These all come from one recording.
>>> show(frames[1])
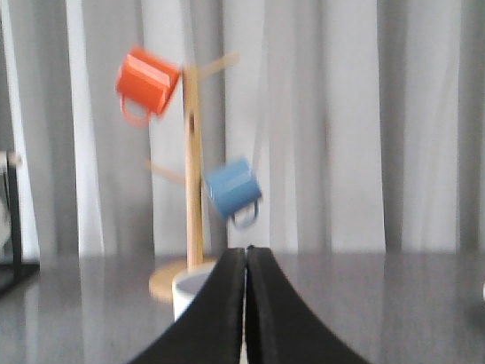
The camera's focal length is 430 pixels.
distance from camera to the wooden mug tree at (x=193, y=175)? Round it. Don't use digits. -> sixty centimetres
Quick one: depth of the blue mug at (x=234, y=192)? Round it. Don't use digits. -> fifty-nine centimetres
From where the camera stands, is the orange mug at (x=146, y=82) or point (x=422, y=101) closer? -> the orange mug at (x=146, y=82)
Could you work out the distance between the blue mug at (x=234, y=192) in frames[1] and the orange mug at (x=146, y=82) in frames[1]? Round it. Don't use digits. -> nineteen centimetres
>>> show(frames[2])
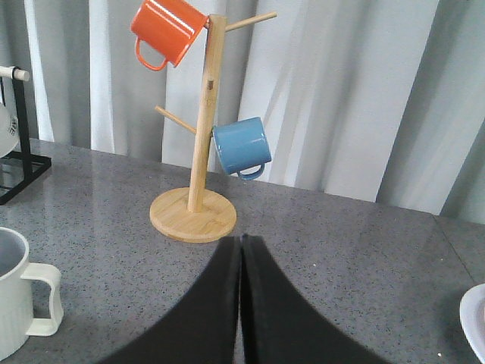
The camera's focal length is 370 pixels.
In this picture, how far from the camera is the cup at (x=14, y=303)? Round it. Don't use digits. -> thirty-two centimetres
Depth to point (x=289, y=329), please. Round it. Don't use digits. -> seven centimetres
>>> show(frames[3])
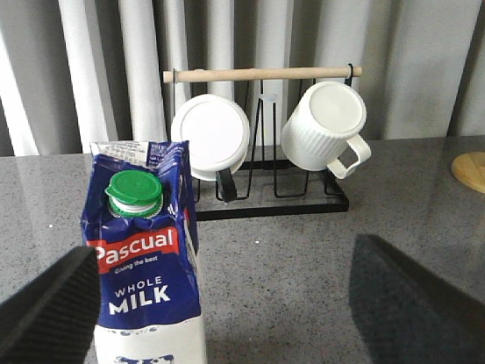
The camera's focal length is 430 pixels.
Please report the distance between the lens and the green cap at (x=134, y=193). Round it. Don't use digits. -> twenty-five centimetres
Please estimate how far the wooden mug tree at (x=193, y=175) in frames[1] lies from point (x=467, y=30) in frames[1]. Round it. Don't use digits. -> fifty-one centimetres
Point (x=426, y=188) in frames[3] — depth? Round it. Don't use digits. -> sixty-three centimetres
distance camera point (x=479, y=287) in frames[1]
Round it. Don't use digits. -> fifty-nine centimetres
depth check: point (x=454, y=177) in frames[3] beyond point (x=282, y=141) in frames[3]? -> yep
